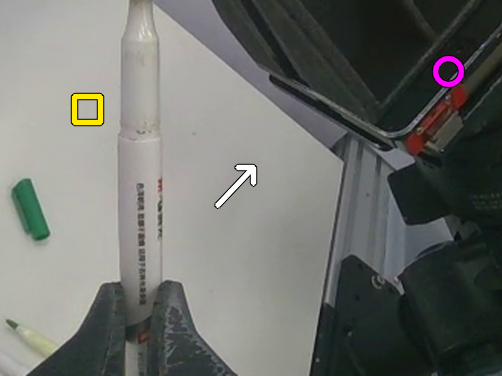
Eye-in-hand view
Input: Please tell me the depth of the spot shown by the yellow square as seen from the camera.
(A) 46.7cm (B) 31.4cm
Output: (A)
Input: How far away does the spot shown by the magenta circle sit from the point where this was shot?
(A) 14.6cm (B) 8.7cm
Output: (A)
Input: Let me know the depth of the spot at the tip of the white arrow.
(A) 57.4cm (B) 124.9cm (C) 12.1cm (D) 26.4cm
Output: (A)
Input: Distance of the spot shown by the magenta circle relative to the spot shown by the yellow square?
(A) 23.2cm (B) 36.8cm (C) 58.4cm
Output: (B)
